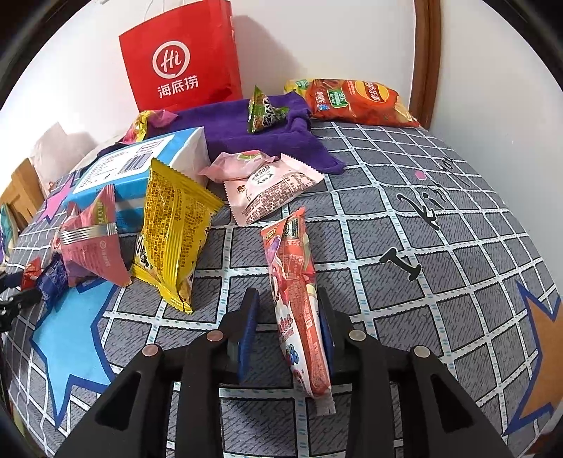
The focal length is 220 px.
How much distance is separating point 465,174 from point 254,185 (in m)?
0.28

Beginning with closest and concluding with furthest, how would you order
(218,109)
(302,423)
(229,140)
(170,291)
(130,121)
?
(302,423), (170,291), (229,140), (218,109), (130,121)

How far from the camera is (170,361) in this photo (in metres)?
0.06

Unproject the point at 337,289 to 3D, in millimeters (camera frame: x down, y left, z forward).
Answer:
(29, -31, 123)

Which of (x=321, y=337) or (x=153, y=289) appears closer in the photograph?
(x=321, y=337)

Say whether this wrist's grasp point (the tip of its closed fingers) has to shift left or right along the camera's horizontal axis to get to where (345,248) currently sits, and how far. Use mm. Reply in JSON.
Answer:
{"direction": "right", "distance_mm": 39}

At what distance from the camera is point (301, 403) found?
80 millimetres

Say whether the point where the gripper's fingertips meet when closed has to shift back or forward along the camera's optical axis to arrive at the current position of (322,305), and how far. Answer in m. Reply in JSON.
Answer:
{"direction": "back", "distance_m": 0.035}

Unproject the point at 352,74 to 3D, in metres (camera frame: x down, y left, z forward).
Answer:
(-0.414, -0.168, 0.410)

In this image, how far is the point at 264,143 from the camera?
19.5 cm

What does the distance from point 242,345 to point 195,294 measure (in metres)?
0.07

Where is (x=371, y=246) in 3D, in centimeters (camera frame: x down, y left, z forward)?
(0.5, -6.0, 14.3)

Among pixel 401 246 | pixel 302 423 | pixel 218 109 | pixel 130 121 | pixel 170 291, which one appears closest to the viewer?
pixel 302 423

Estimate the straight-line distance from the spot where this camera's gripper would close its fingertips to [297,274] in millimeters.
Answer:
31

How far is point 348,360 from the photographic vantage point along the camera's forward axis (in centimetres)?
6.7

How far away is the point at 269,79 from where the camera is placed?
16.52 inches

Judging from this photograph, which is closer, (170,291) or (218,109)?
(170,291)

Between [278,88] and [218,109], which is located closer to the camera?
[218,109]

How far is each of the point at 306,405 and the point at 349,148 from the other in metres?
0.26

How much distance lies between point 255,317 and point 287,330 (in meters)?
0.02

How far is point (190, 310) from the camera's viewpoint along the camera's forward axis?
116 mm

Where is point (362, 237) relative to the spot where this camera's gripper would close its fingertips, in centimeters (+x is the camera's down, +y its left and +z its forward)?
(-3.8, -5.4, 1.9)

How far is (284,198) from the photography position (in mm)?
169

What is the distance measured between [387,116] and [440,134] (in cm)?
27.3

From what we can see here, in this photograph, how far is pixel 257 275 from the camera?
134 mm

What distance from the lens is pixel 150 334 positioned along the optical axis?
0.341 feet

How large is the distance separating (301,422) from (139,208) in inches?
7.03
